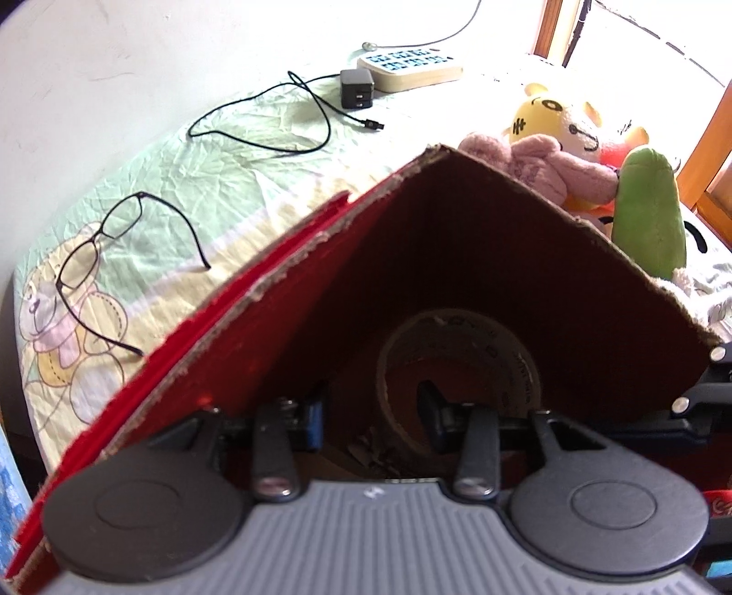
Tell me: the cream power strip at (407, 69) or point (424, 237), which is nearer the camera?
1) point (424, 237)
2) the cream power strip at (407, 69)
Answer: 1
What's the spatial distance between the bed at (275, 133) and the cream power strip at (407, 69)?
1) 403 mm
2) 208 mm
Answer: 2
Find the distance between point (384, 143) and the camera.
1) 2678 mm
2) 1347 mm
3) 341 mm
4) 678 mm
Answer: 3
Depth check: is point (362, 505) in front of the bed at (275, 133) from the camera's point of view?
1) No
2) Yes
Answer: 2
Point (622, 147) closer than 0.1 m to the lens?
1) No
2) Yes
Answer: 1
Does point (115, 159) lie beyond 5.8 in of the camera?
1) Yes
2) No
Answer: 1
